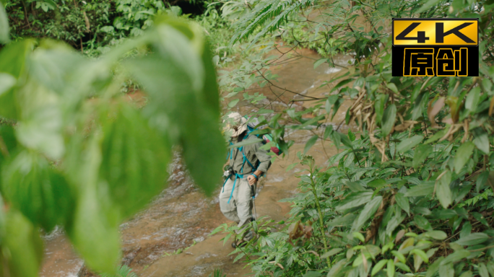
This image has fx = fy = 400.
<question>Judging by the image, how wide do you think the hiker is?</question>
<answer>0.48 m</answer>
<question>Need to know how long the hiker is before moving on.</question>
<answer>1.59 m</answer>
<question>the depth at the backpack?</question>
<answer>3.96 m</answer>
